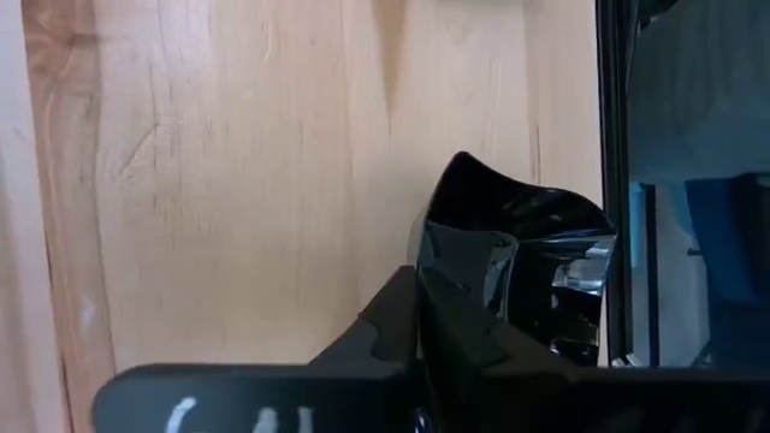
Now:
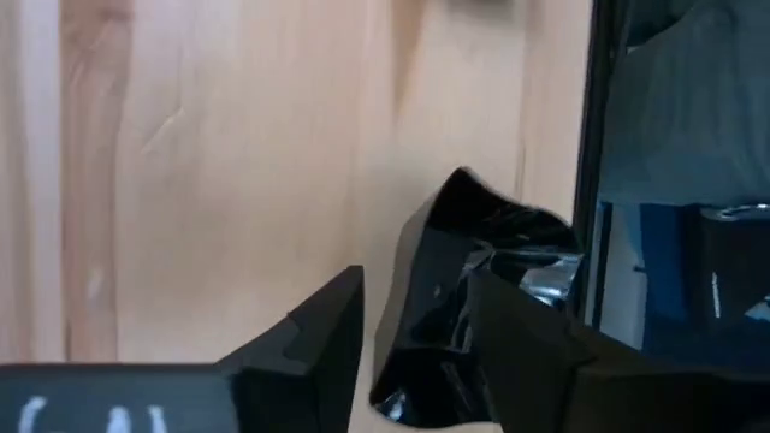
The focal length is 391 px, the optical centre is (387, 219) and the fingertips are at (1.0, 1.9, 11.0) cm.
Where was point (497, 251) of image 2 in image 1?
[521, 243]
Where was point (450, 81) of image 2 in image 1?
[445, 66]
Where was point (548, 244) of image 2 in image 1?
[577, 229]
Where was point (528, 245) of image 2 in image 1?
[555, 233]
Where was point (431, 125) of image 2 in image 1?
[430, 116]
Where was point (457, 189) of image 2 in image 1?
[460, 177]
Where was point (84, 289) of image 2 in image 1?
[78, 320]
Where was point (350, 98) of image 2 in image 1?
[338, 96]
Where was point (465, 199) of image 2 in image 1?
[471, 187]
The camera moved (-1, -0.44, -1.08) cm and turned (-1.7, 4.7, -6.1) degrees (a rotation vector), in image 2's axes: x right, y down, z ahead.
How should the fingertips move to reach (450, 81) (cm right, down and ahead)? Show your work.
Same point in image 1: (445, 66)
Lens distortion: small
Corrected for the turn = (445, 66) rotated by (1.7, -4.7, 6.1) degrees = (430, 60)
Shift in y = 60 − 81 = -21 px
Pixels from centre = 60 − 219 = -159 px
Depth = (focal length × move down − pixels from centre × move ahead) / shift = (391 × (-0.44) − (-159) × (-1.08)) / (-21) = (-172.04 − 171.72) / (-21) = -343.76 / (-21) = 16.4 cm
Right of the camera = (x − centre x) × depth / focal length = (450 − 387) × 16.4 / 391 = 2.6 cm
Down from the camera = (y − centre y) × depth / focal length = (81 − 219) × 16.4 / 391 = -5.8 cm
From the fingertips = (right, down, depth) − fingertips = (2.6, -5.8, 16.4) − (1.0, 1.9, 11.0) = (1.6, -7.7, 5.4) cm
Would closing now pinch that exact spot? no
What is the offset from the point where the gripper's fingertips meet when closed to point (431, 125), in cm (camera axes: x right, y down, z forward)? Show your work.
Same point in image 1: (430, 116)
Lens distortion: small
Corrected for the turn = (430, 116) rotated by (1.7, -4.7, 6.1) degrees = (409, 108)
Shift in x = 409 − 431 = -22 px
Pixels from centre = 409 − 387 = 22 px
Depth = (focal length × move right − pixels from centre × move ahead) / shift = (391 × (-1) − 22 × (-1.08)) / (-22) = (-391 − (-23.76)) / (-22) = -367.24 / (-22) = 16.7 cm
Right of the camera = (x − centre x) × depth / focal length = (431 − 387) × 16.7 / 391 = 1.9 cm
Down from the camera = (y − centre y) × depth / focal length = (125 − 219) × 16.7 / 391 = -4.0 cm
From the fingertips = (right, down, depth) − fingertips = (1.9, -4.0, 16.7) − (1.0, 1.9, 11.0) = (0.9, -5.9, 5.7) cm
Would closing now pinch that exact spot? no
